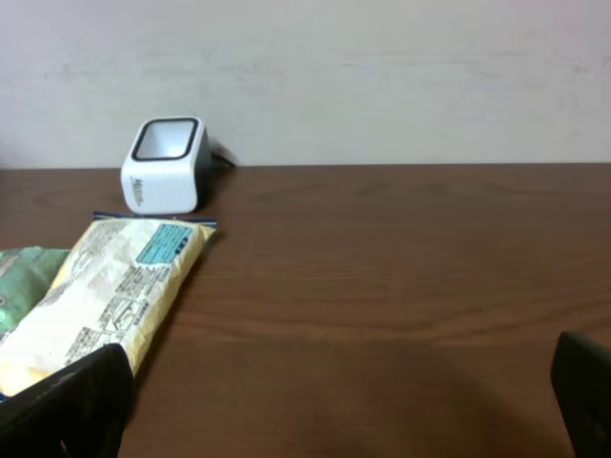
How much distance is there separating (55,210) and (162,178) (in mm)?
169

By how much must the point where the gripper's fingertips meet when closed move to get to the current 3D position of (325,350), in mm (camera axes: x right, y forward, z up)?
(9, 217, -57)

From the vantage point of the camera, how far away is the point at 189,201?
502 millimetres

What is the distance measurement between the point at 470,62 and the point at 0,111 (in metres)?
0.67

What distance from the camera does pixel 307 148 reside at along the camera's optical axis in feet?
1.98

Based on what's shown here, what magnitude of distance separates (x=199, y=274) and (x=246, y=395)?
0.506 ft

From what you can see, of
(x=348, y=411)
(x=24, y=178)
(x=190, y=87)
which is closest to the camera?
(x=348, y=411)

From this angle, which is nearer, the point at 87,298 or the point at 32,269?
the point at 87,298

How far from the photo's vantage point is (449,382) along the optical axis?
0.907 ft

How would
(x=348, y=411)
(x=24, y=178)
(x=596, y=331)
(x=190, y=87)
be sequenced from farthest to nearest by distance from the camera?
(x=24, y=178), (x=190, y=87), (x=596, y=331), (x=348, y=411)

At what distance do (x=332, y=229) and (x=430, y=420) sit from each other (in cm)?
24.1

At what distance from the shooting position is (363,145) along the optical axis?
1.931 ft

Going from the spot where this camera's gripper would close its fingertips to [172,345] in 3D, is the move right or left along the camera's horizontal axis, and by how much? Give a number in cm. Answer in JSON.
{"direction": "left", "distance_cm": 11.0}

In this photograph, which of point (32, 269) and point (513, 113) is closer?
point (32, 269)

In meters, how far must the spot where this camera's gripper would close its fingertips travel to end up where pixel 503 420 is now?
0.21

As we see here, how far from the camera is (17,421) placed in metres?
0.07

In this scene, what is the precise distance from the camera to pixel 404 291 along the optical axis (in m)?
0.36

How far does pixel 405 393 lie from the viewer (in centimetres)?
27.2

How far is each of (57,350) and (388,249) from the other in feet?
0.95

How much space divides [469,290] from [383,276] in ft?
0.25

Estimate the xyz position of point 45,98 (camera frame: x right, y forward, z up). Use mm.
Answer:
(-371, 611, 187)

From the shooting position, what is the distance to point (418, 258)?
1.307ft

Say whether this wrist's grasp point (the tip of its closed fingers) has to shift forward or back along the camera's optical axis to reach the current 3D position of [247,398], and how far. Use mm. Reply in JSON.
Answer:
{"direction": "forward", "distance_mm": 188}

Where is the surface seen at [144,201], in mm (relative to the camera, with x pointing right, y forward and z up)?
(-191, 505, 33)

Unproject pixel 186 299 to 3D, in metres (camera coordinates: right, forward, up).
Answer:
(-0.105, 0.376, -0.063)

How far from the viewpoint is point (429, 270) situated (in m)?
0.38

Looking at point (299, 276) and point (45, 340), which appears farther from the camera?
point (299, 276)
